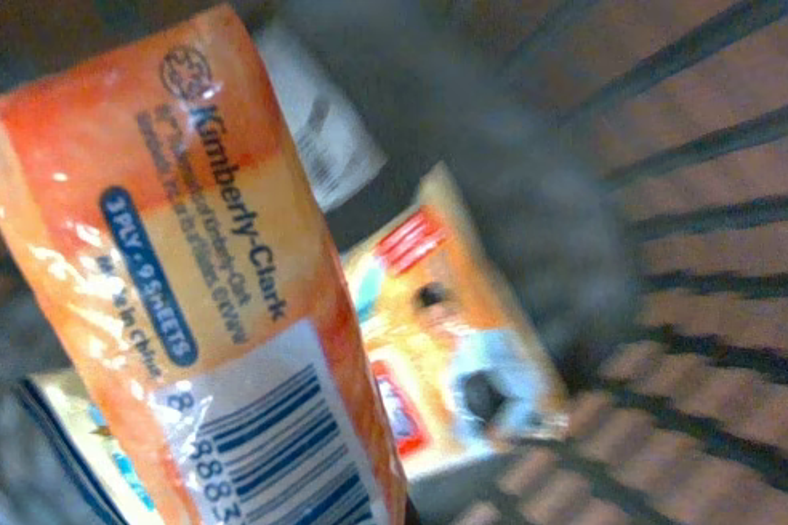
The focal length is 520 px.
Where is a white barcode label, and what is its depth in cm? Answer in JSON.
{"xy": [269, 453], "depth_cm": 6.4}
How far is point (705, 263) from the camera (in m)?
0.217
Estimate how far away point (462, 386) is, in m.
0.237
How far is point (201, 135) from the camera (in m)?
0.058
